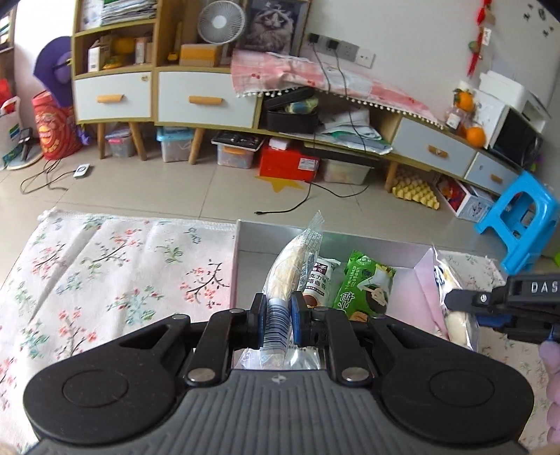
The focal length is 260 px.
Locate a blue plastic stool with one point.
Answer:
[521,220]

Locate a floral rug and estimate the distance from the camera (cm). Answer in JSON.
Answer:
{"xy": [104, 265], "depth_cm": 23.3}

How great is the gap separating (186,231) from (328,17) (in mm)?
1076

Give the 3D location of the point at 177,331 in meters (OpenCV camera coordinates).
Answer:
(-0.034, 0.032, 0.081)

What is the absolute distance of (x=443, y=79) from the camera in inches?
35.90

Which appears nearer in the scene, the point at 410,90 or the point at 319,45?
the point at 319,45

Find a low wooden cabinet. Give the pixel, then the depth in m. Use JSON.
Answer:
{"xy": [207, 102], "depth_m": 0.780}

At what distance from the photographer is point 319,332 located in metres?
0.101

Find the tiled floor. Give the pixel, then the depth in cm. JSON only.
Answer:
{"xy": [157, 195], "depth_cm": 82.8}

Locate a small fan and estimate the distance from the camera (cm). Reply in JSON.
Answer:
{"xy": [221, 22], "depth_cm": 67.2}

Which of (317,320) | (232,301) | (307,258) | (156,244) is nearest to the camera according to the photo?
(317,320)

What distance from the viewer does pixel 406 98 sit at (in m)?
0.835

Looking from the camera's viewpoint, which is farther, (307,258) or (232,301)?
(232,301)

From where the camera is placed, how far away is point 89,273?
0.725ft

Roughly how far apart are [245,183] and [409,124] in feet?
2.243

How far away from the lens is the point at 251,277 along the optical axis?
26.1 cm

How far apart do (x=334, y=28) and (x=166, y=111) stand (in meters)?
0.766

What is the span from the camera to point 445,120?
92.3 cm

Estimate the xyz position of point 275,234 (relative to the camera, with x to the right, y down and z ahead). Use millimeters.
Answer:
(-2, -4, 268)

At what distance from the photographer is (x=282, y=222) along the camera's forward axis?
83.8 cm

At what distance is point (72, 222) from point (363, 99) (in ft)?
3.003

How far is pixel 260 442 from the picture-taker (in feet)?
0.126
